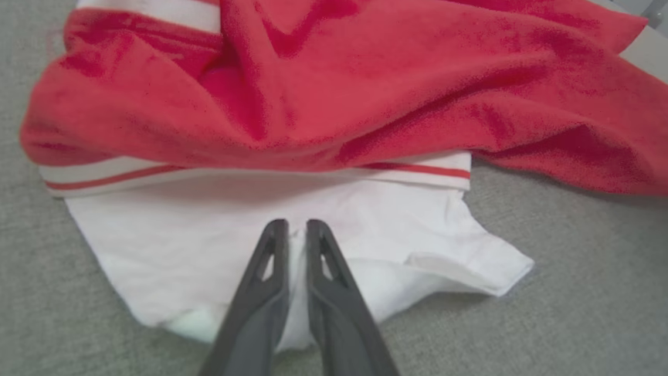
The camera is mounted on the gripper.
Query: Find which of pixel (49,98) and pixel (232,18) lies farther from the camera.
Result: pixel (232,18)
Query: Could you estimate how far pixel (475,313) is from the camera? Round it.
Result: ~14 centimeters
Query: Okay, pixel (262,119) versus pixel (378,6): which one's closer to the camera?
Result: pixel (262,119)
